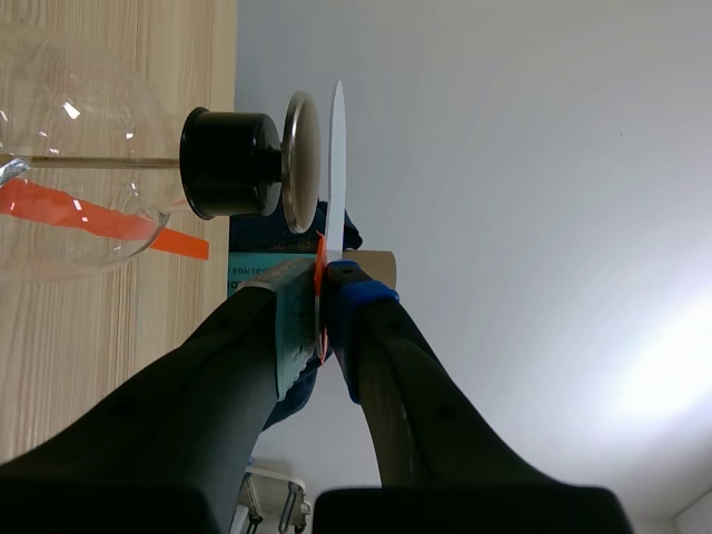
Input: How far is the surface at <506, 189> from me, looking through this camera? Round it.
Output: 1.04 meters.
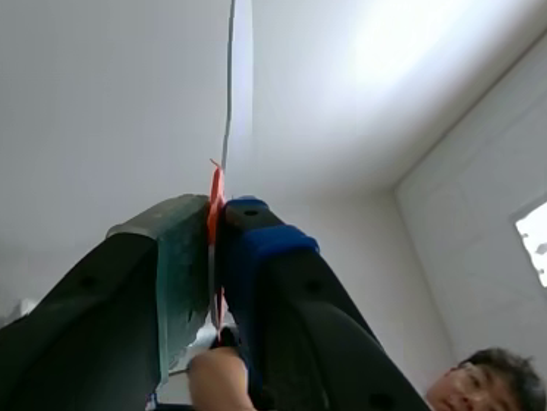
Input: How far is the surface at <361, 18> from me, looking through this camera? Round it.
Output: 1.49 meters.
